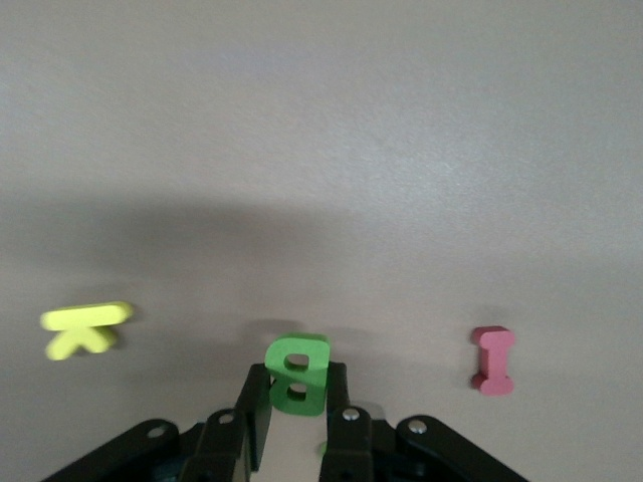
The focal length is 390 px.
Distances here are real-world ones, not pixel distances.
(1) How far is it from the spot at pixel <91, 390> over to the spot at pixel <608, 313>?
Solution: around 25.0 centimetres
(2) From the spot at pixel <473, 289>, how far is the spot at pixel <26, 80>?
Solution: around 21.6 centimetres
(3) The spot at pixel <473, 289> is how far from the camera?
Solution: around 18.4 centimetres
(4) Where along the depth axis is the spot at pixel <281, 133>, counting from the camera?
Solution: around 17.0 centimetres
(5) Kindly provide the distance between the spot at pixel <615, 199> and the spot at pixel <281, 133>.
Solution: around 16.0 centimetres
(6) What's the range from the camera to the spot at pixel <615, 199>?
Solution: around 18.3 centimetres
